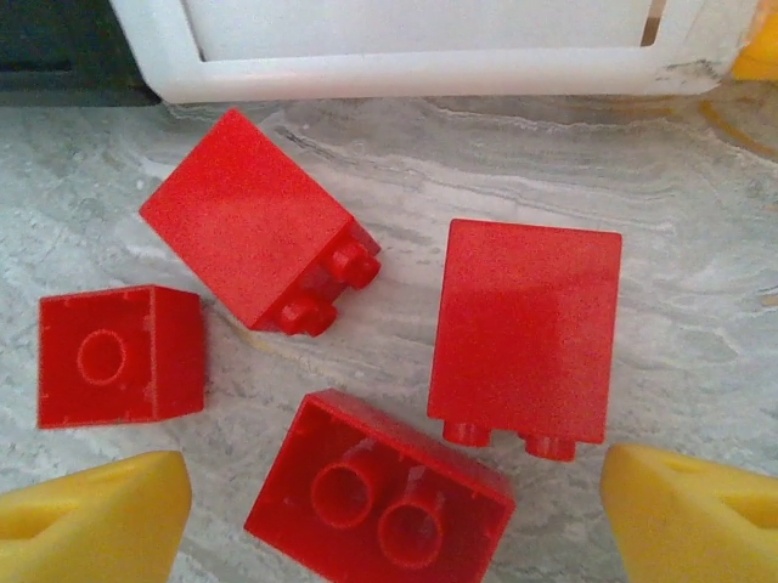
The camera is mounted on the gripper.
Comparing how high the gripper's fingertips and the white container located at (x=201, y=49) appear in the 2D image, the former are lower.
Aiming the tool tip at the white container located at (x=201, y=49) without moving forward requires 0.04 m to the left and 0.08 m up.
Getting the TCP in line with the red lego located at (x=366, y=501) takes 0.01 m to the left and 0.01 m down.
